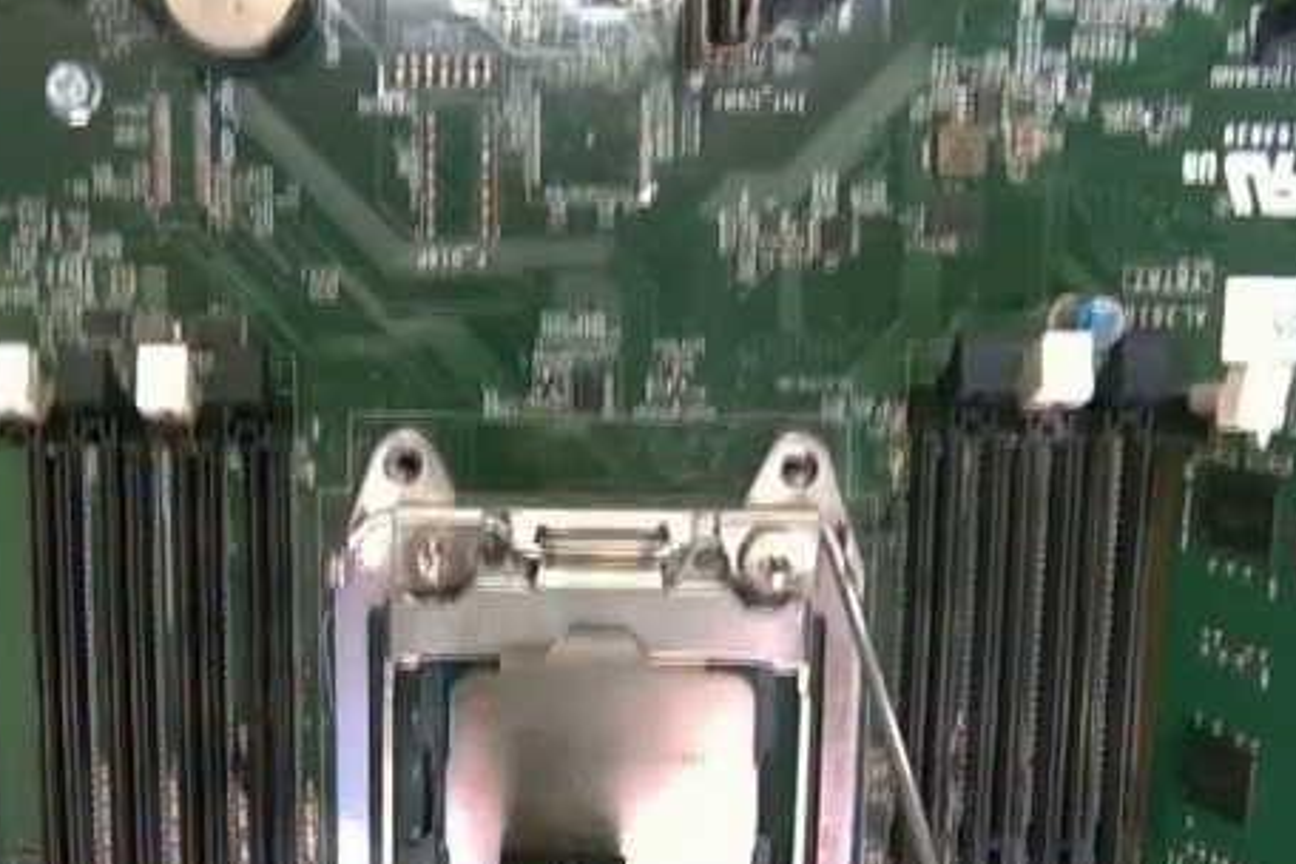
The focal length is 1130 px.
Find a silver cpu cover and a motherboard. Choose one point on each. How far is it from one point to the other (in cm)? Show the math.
Silver cpu cover: pixel (586, 677), depth ≈ 15.6 cm
Motherboard: pixel (768, 154), depth ≈ 15.7 cm
Difference across the image ≈ 7.7 cm
Depth difference = 15.7 - 15.6 = 0.1 cm
Distance = √(difference across the image² + depth difference²) = √(7.7² + 0.1²) = 7.7 cm
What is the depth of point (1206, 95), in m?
0.15
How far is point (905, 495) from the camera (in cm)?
16.0
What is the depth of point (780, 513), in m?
0.16
